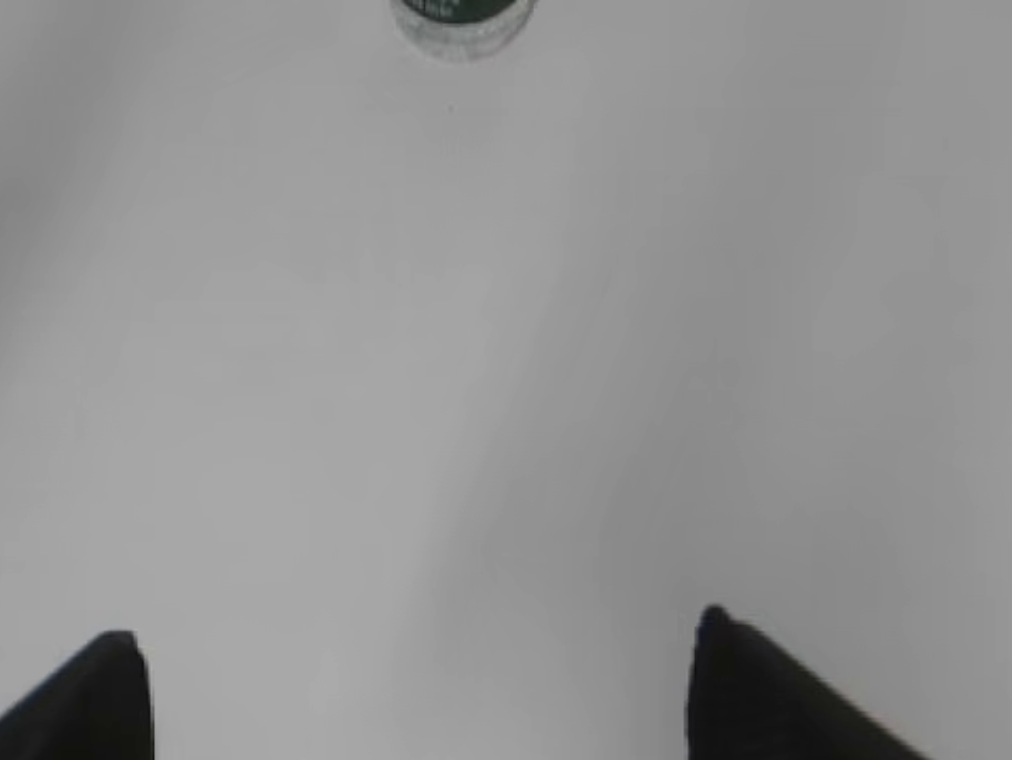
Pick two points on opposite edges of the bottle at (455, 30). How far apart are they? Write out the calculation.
True size ~ 5.0 cm
Endpoints: (403, 30), (519, 30)
Size in pixels = 519 - 403 = 116 px
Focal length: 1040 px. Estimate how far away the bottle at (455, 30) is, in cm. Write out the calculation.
Distance from the camera = focal length * true size / size in pixels = 1040 * 5.0 / 116 = 44.8 cm
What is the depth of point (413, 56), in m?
0.443
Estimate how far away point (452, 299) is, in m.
0.416
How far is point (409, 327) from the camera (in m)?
0.413
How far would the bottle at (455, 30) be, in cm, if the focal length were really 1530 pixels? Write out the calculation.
Distance from the camera = focal length * true size / size in pixels = 1530 * 5.0 / 116 = 65.9 cm
